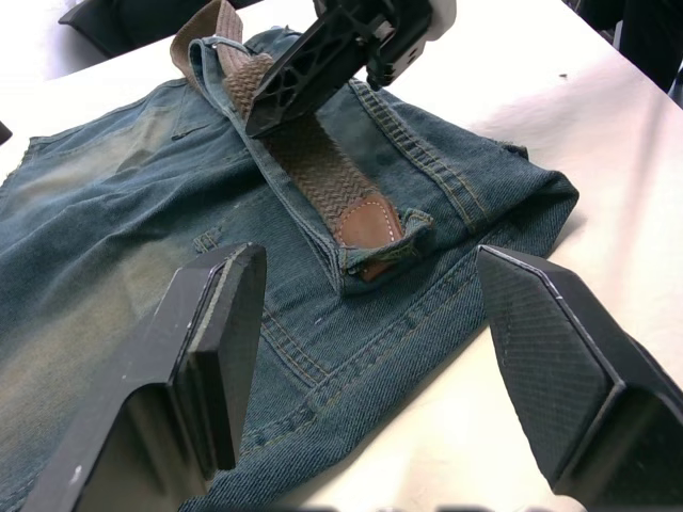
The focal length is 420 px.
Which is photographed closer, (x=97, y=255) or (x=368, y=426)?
(x=368, y=426)

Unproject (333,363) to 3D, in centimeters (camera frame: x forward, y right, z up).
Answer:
(18.8, -0.2, -4.9)

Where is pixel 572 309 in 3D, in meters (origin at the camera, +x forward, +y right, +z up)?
(0.067, 0.038, -0.009)

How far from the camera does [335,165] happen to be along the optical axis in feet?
0.774

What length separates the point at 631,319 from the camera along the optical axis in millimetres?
168

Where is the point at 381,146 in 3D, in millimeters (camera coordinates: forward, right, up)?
(257, 27, 66)

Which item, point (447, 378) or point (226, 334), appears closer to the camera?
point (226, 334)

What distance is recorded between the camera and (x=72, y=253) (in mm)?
296

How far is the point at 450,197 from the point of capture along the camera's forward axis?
215mm

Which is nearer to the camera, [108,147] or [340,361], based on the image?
[340,361]

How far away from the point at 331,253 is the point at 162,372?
0.154 meters

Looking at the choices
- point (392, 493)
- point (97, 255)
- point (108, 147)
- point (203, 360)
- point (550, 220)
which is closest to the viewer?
point (203, 360)

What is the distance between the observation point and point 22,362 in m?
0.250

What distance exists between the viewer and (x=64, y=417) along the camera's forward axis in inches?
8.39

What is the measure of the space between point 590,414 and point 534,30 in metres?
0.372

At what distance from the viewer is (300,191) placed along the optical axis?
0.780 ft

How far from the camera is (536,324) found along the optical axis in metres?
0.075

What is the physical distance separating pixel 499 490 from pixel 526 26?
361 millimetres

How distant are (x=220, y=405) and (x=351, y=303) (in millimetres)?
143

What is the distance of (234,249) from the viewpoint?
0.087 metres

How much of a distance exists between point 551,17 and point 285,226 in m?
0.292

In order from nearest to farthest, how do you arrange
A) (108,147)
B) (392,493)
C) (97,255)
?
(392,493) < (97,255) < (108,147)

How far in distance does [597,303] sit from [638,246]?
15.1 centimetres
